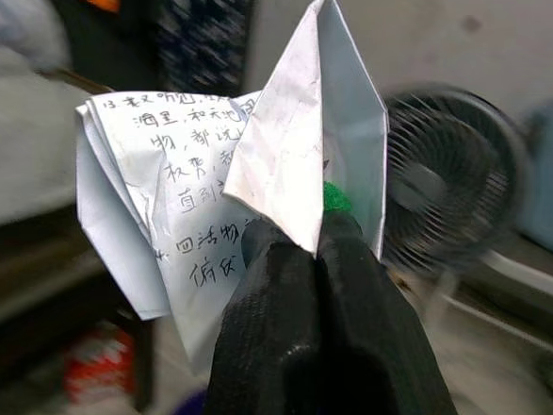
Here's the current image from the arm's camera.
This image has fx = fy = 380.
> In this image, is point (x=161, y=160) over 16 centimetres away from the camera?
no
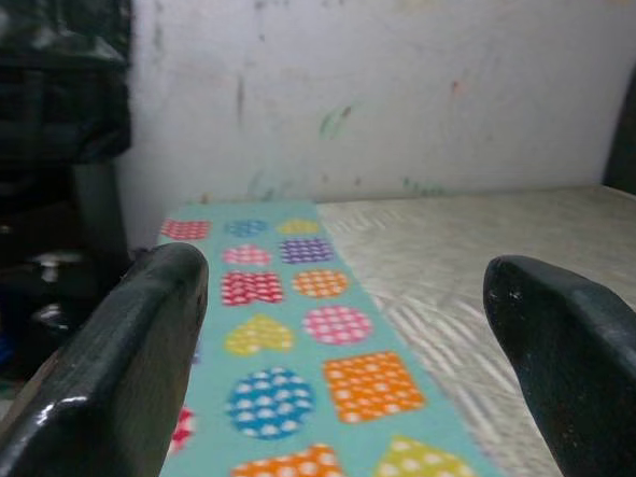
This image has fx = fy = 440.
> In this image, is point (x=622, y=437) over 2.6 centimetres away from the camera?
yes
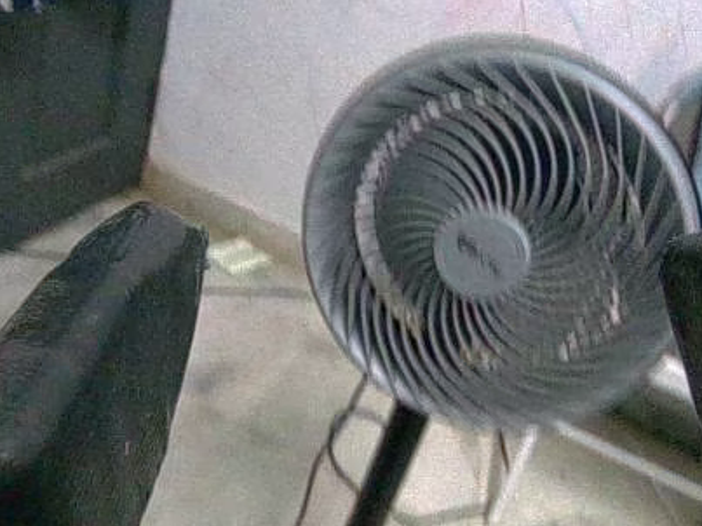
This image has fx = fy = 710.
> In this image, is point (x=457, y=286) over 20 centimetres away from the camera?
yes
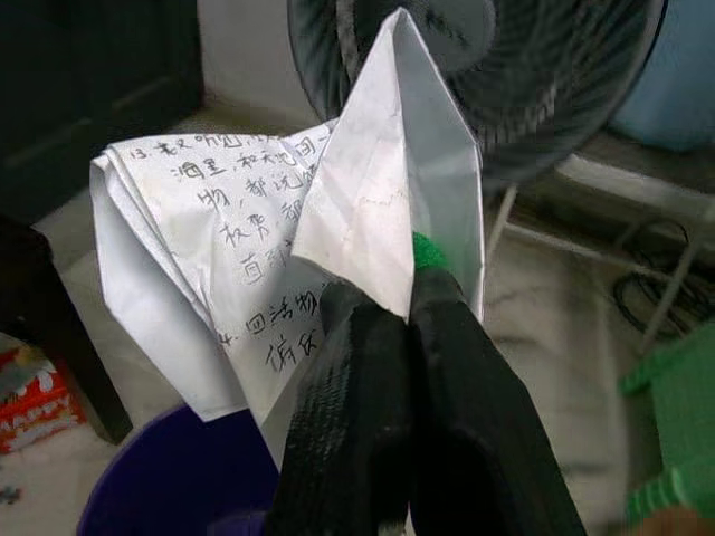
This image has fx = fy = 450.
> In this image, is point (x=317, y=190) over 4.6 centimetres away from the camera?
yes
